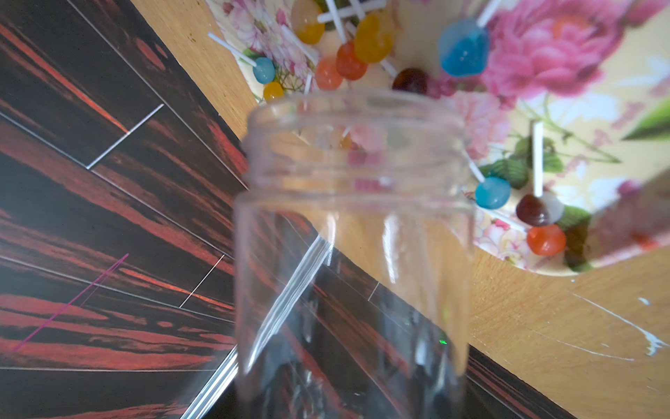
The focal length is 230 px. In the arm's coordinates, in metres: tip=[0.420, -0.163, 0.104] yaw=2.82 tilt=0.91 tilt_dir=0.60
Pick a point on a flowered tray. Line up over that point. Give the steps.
Flowered tray: at (580, 109)
Going straight down, the gripper lands at: (448, 180)
Gap right in the picture ≈ 0.017 m
Gap up in the picture ≈ 0.056 m
Picture right, in the arm's axes = (cos(yaw), sin(yaw)) = (cos(2.82), sin(2.82)) = (-0.949, 0.316)
Picture up, in the arm's axes = (-sin(yaw), cos(yaw)) = (-0.316, -0.949)
Move = gap right · picture right + gap up · picture up = 0.017 · (-0.949, 0.316) + 0.056 · (-0.316, -0.949) = (-0.034, -0.048) m
Goal = tip + move = (0.420, -0.163) + (-0.034, -0.048) = (0.386, -0.211) m
Distance to move = √((-0.034)² + (-0.048)²) = 0.059 m
Lined up before the move (within 0.02 m)? 0.059 ≥ 0.02, so no
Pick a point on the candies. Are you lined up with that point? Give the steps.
Candies: at (464, 51)
Going straight down, the gripper lands at: (448, 180)
Gap right in the picture ≈ -0.018 m (measured parallel to the ground, though from here the point appears right of the landing spot)
Gap up in the picture ≈ 0.061 m
Picture right, in the arm's axes = (cos(yaw), sin(yaw)) = (cos(2.82), sin(2.82)) = (-0.949, 0.316)
Picture up, in the arm's axes = (-sin(yaw), cos(yaw)) = (-0.316, -0.949)
Move = gap right · picture right + gap up · picture up = -0.018 · (-0.949, 0.316) + 0.061 · (-0.316, -0.949) = (-0.002, -0.064) m
Goal = tip + move = (0.420, -0.163) + (-0.002, -0.064) = (0.418, -0.227) m
Distance to move = √((-0.002)² + (-0.064)²) = 0.064 m
Lined up (within 0.02 m)? 0.064 ≥ 0.02, so no
